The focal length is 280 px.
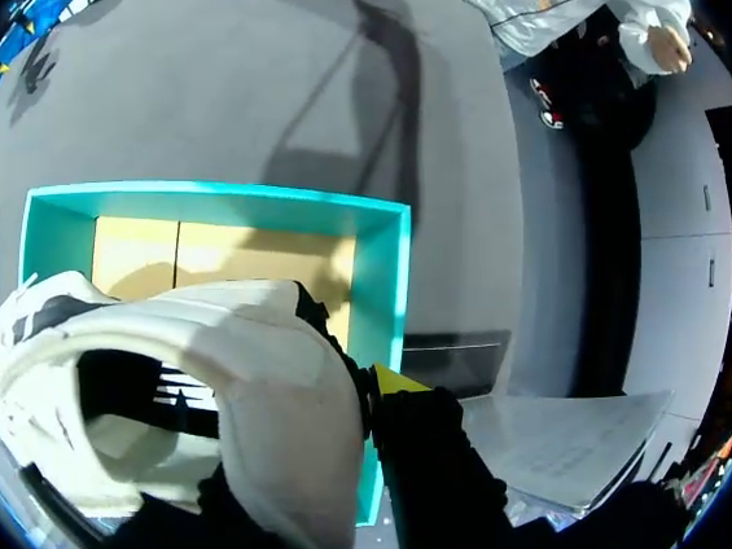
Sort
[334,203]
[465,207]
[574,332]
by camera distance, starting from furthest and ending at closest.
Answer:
[574,332], [465,207], [334,203]

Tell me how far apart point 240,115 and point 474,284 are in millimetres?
390

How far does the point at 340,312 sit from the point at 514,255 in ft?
0.945

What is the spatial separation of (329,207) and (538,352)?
68.38 inches

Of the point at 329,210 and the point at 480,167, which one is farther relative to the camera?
the point at 480,167

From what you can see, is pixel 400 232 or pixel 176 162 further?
pixel 176 162

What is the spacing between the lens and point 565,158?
149.5 centimetres

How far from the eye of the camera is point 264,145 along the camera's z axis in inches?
11.40

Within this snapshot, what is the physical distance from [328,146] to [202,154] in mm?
159

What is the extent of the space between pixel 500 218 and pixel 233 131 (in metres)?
0.398

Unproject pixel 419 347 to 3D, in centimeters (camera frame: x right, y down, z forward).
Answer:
(6.9, 9.6, 34.5)

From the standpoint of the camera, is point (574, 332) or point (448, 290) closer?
point (448, 290)

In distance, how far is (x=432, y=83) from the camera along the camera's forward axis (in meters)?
0.349

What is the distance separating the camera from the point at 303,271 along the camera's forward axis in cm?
30.1

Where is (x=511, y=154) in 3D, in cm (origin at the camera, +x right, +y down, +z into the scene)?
(25.1, -20.4, 39.2)

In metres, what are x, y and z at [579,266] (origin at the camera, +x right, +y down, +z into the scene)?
(1.506, -0.046, 1.501)

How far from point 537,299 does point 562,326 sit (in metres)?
0.380

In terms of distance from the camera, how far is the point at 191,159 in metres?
0.265

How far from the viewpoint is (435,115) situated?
1.151 feet

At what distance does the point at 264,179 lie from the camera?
291 mm

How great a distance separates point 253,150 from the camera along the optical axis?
0.286 m

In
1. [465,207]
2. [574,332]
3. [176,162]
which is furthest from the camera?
[574,332]

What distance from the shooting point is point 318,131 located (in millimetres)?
306
